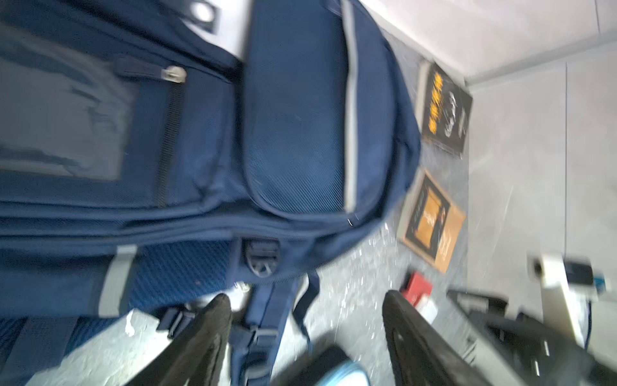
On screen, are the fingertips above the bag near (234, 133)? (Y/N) N
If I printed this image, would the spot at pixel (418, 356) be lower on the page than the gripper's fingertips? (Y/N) Y
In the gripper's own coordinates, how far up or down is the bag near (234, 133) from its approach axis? 1.7 in up
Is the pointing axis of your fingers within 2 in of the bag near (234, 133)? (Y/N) N
